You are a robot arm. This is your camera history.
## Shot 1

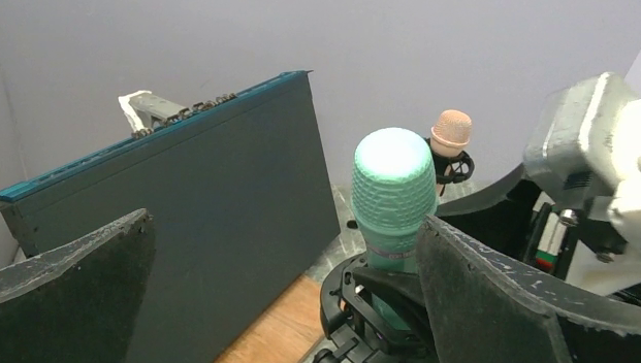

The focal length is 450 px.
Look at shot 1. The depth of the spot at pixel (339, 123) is 88 centimetres.
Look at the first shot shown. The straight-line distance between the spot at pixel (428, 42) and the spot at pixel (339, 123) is 22 centimetres.
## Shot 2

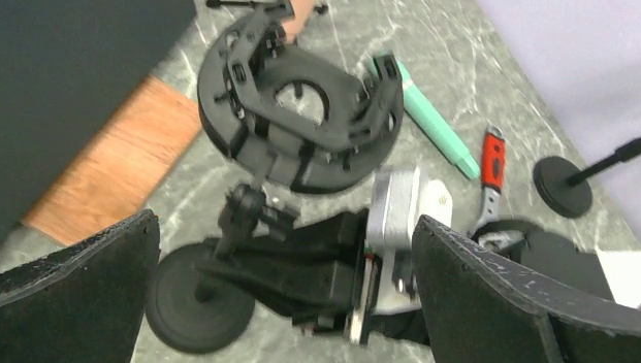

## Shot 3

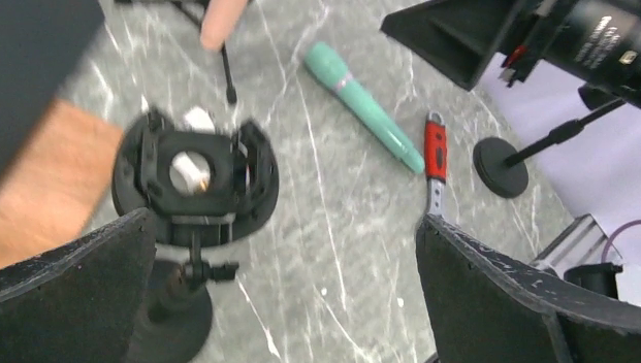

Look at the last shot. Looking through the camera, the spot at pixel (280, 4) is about 68 centimetres away.
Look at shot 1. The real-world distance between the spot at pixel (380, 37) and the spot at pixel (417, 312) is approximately 64 centimetres.
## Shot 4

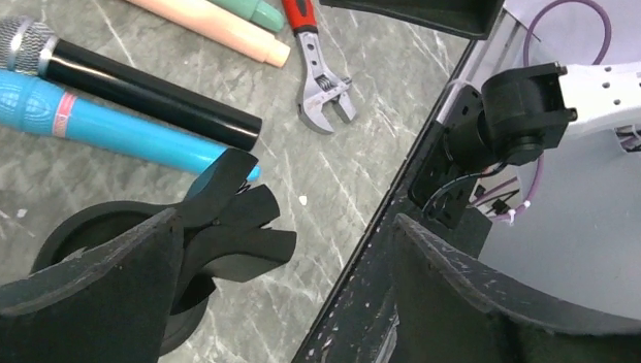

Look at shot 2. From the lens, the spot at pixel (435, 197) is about 22 centimetres away.
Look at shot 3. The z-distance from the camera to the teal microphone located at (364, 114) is 63 centimetres.
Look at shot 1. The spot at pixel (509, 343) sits 9 centimetres from the camera.
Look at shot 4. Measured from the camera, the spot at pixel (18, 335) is 6 centimetres away.
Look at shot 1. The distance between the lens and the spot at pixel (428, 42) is 82 centimetres.
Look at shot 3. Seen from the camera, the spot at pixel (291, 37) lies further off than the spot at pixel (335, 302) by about 14 centimetres.
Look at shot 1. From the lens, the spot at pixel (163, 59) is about 73 centimetres away.
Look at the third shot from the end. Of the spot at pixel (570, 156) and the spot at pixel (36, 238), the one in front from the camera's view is the spot at pixel (36, 238).
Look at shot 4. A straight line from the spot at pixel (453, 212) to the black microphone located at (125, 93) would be 37 centimetres long.
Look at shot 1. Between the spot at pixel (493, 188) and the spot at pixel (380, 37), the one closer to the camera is the spot at pixel (493, 188).
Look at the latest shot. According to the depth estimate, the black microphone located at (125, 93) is 37 centimetres from the camera.
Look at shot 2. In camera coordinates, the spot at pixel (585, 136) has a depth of 83 centimetres.
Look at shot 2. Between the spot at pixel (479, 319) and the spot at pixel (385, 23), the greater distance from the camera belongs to the spot at pixel (385, 23).
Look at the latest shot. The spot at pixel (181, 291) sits 16 centimetres from the camera.
